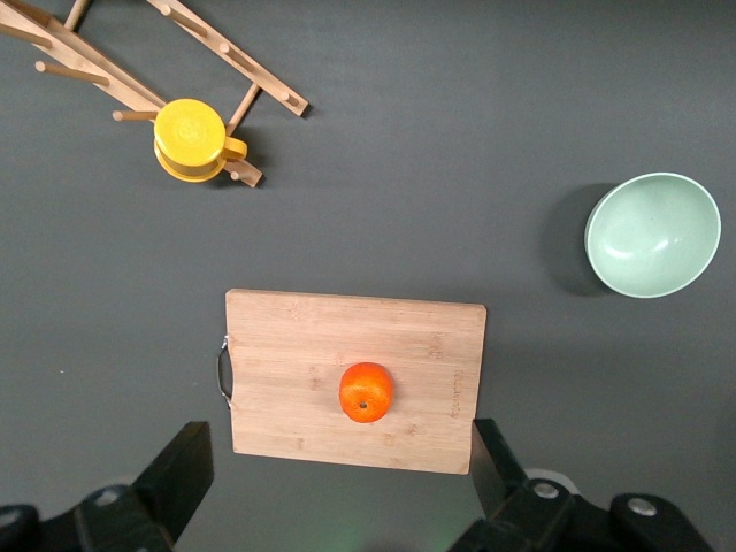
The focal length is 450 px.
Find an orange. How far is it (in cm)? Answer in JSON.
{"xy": [366, 385], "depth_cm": 53.1}
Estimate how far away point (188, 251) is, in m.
0.576
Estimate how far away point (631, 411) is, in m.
0.574
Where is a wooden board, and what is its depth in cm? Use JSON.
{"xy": [292, 342], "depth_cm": 58.2}
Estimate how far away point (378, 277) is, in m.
0.563
